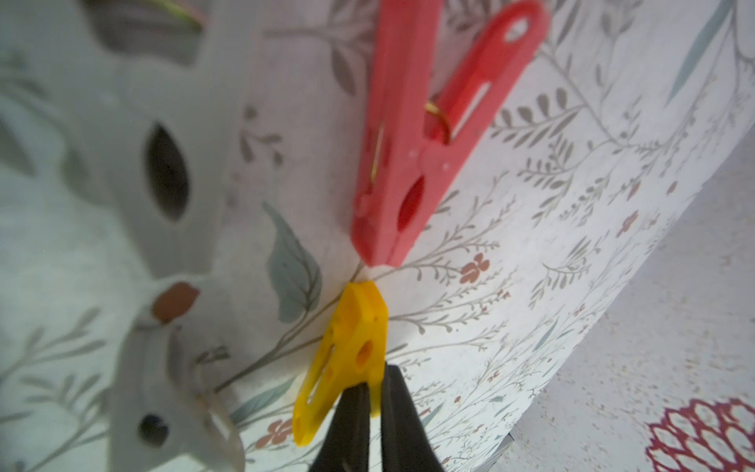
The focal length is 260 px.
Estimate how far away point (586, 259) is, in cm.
15.5
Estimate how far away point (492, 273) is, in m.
0.111
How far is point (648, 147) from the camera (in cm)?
12.0
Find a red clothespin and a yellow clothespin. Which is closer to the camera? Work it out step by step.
Red clothespin: pixel (393, 122), depth: about 4.5 cm
Yellow clothespin: pixel (360, 323), depth: about 6.8 cm
Depths: 4.5 < 6.8
Closer: red clothespin
